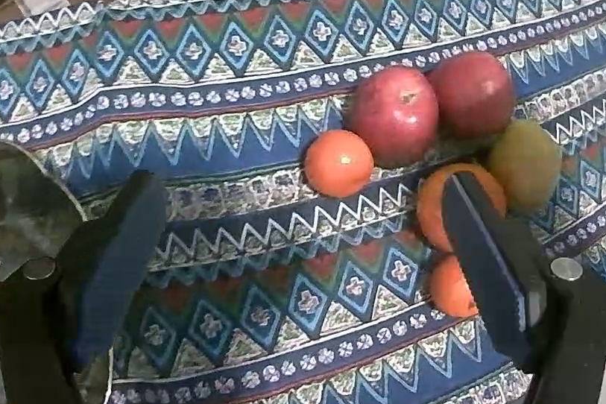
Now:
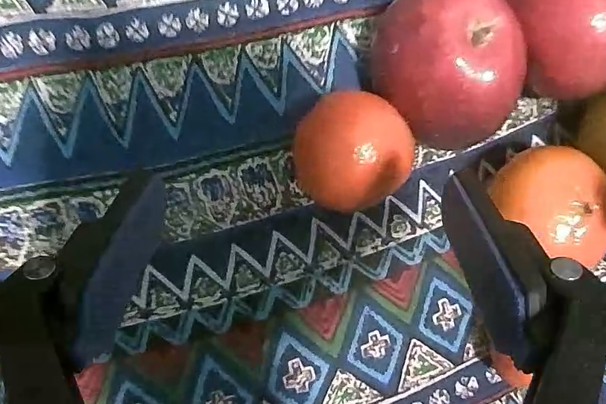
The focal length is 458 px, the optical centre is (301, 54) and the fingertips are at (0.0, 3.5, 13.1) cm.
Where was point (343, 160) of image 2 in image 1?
[334, 165]
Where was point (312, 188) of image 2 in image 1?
[317, 187]
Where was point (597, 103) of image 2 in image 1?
[494, 142]
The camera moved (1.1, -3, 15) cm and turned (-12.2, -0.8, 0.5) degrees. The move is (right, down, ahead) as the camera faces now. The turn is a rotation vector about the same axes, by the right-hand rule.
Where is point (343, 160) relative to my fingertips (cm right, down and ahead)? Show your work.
Same point in image 1: (334, 165)
Lens distortion: small
Without the rotation = (334, 165) rotated by (12.2, 0.8, -0.5) degrees = (340, 65)
Shift in y = 65 - 160 = -95 px
Pixels from centre = 65 - 54 = 11 px
Depth = (focal length * move down - pixels from centre * move ahead) / shift = (458 * (-3) - 11 * 15) / (-95) = (-1374 - 165) / (-95) = -1539 / (-95) = 16.2 cm
Right of the camera = (x - centre x) * depth / focal length = (343 - 301) * 16.2 / 458 = 1.5 cm
Down from the camera = (y - centre y) * depth / focal length = (160 - 54) * 16.2 / 458 = 3.7 cm
From the fingertips = (right, down, depth) - fingertips = (1.5, 3.7, 16.2) - (0.0, 3.5, 13.1) = (1.5, 0.2, 3.1) cm
Between the fingers? no
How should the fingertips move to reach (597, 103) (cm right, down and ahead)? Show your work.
Same point in image 1: (494, 142)
Lens distortion: too large to triangulate
Estimated depth ~ 19.6 cm
Right of the camera ~ 15.0 cm
Down from the camera ~ 2.5 cm
From the fingertips = (right, down, depth) - fingertips = (15.0, 2.5, 19.6) - (0.0, 3.5, 13.1) = (15.0, -1.0, 6.5) cm
Between the fingers? no
